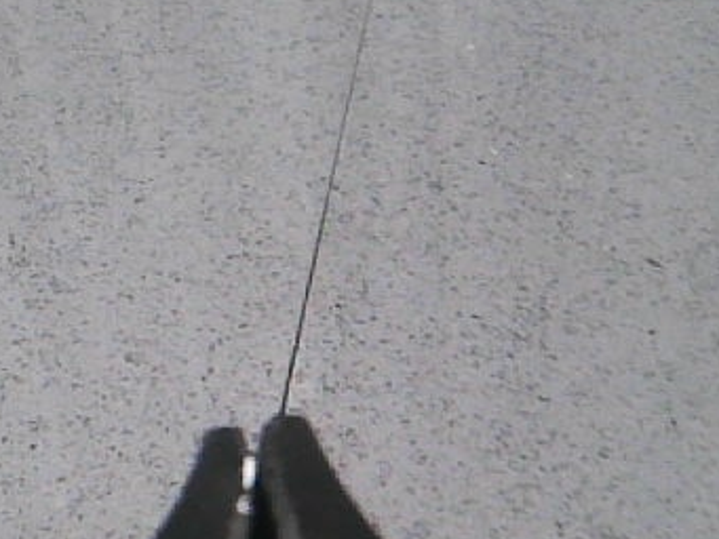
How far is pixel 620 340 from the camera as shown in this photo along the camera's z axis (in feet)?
1.225

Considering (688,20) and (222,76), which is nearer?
(222,76)

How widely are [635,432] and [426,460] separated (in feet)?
0.222

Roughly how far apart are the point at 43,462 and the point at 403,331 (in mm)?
131

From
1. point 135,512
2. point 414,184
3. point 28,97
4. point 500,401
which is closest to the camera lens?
point 135,512

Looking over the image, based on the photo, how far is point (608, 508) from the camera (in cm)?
32.9

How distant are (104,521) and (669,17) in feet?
1.158

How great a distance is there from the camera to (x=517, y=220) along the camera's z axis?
0.413 metres

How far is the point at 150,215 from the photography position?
408 millimetres

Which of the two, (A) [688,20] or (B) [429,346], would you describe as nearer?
(B) [429,346]

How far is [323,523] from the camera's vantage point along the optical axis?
90 mm

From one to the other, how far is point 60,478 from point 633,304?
0.208m

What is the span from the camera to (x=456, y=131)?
447 millimetres

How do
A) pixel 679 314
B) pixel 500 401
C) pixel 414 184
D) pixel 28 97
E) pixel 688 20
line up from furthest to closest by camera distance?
pixel 688 20
pixel 28 97
pixel 414 184
pixel 679 314
pixel 500 401

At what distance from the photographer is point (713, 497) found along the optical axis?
33.3cm

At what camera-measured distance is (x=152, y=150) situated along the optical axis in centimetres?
43.5

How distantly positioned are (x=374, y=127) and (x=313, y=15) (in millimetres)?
91

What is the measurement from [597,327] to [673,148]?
10.6cm

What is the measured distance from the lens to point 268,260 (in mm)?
394

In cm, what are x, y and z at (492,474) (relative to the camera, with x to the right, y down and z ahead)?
(4.1, 6.4, 33.5)

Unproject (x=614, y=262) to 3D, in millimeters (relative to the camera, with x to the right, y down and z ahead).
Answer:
(94, -3, 398)

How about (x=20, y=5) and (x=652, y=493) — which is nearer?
(x=652, y=493)

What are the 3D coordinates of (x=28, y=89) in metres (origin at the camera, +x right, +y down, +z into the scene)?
(-0.152, -0.083, 0.462)
